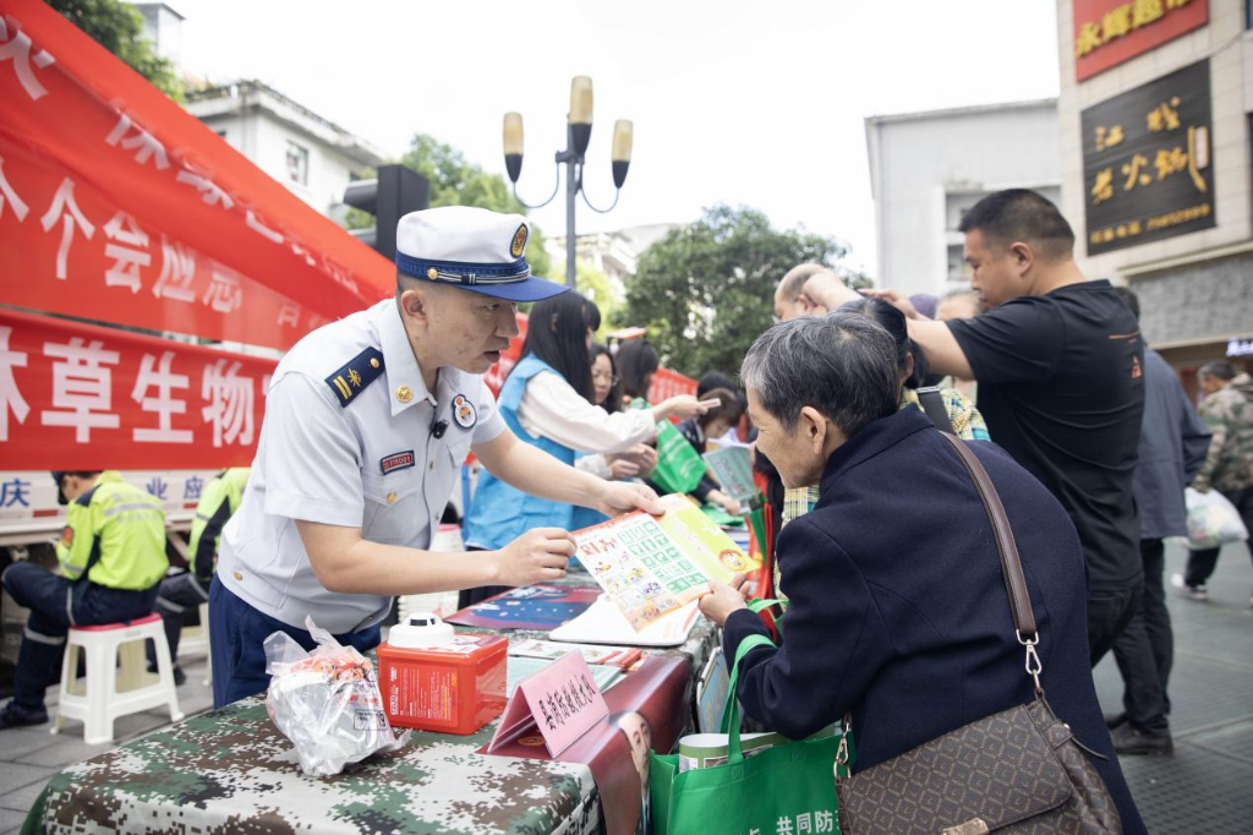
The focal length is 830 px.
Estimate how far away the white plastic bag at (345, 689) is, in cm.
118.1
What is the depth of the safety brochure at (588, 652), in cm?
180.5
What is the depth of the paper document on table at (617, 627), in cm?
195.1
